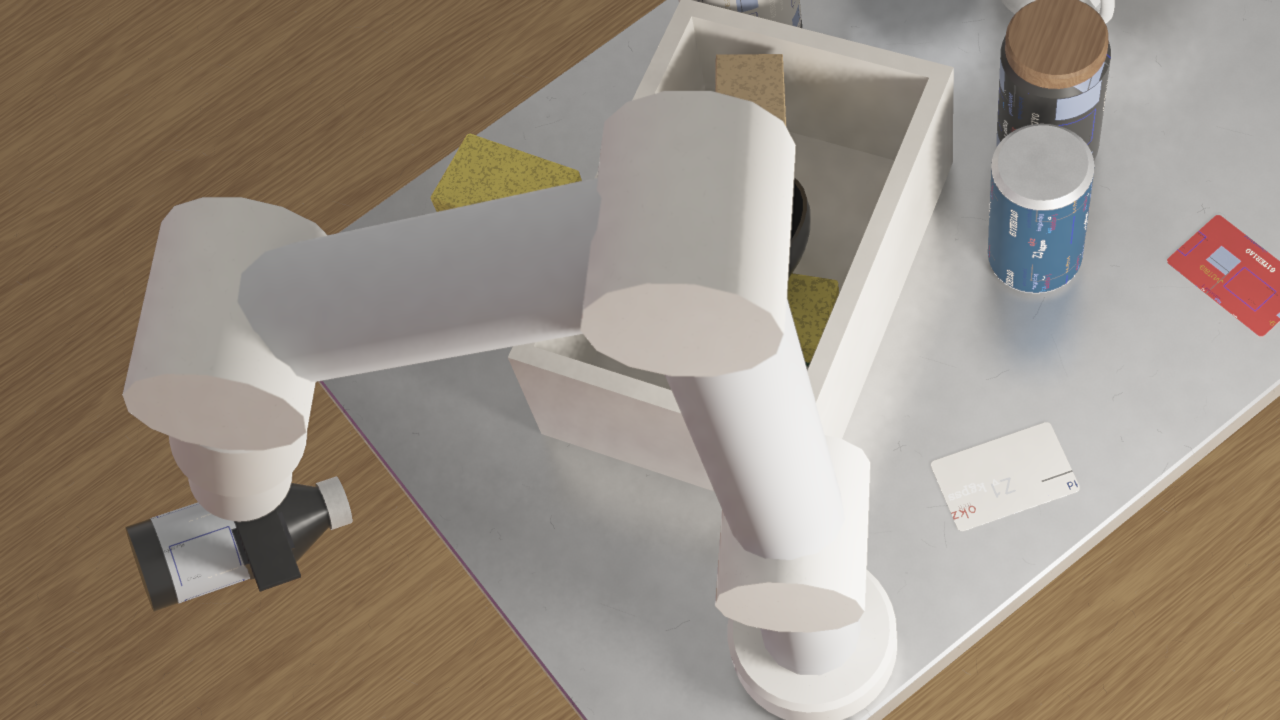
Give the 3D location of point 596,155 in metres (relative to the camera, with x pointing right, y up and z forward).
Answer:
(-0.033, 0.154, 1.457)

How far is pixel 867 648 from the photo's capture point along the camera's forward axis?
4.002 feet

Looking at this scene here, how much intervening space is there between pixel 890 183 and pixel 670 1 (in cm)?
32.4

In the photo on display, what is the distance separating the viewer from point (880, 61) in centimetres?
131.5

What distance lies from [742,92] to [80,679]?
1208 mm

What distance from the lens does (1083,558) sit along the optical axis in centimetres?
205.0

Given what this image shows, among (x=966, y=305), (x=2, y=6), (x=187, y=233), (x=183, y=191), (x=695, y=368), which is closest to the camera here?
(x=695, y=368)

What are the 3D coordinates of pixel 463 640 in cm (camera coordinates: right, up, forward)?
(-19.2, -30.6, 210.5)

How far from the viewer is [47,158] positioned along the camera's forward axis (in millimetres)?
2479

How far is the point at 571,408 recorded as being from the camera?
4.228 ft

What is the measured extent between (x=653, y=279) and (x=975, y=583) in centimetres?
59.2

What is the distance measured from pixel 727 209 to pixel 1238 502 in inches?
56.84

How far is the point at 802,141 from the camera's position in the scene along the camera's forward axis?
143.4 centimetres

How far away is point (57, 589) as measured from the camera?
2201mm

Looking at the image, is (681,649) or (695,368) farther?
(681,649)

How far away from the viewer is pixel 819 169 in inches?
55.94

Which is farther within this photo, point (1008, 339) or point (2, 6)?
point (2, 6)
